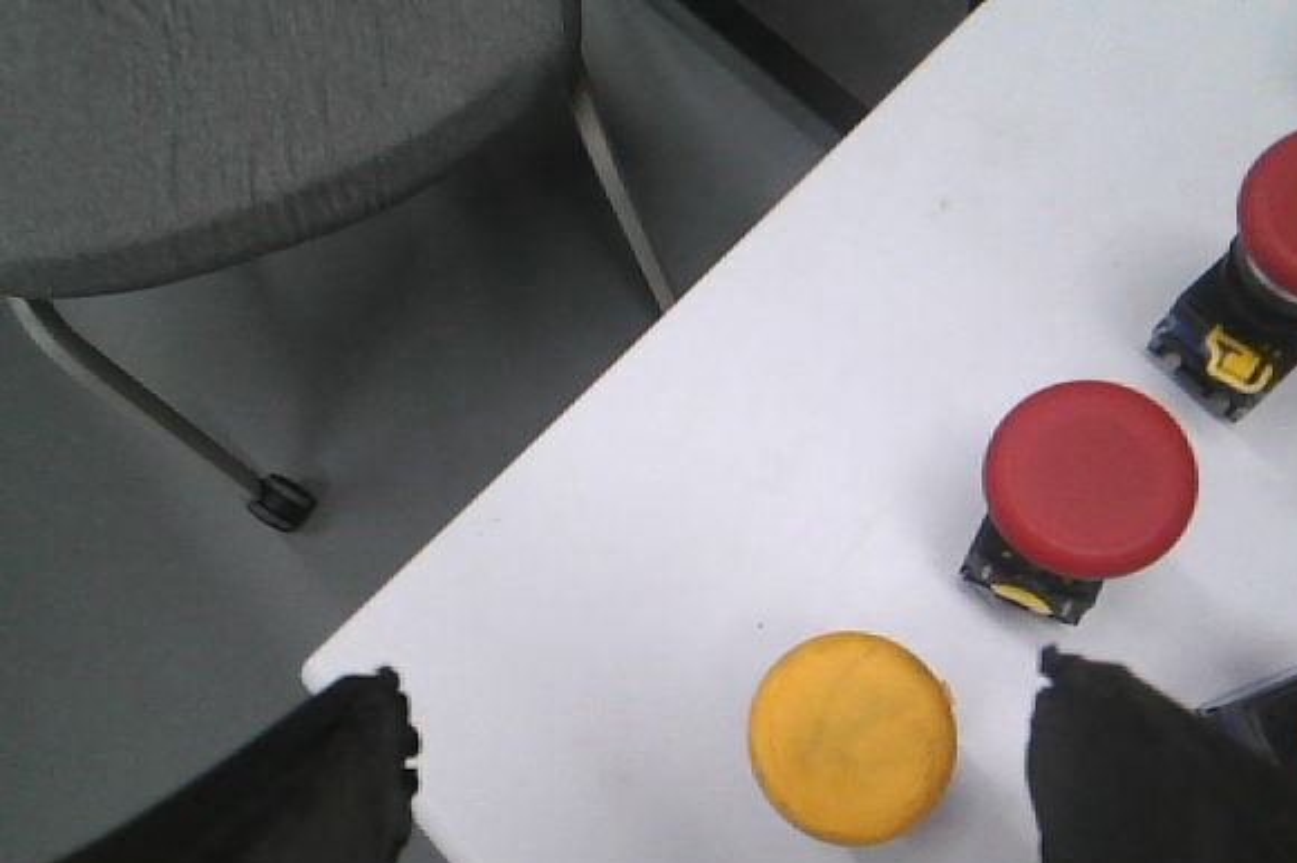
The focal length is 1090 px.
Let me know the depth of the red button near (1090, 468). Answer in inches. 8 in
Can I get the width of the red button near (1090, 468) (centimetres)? 4 cm
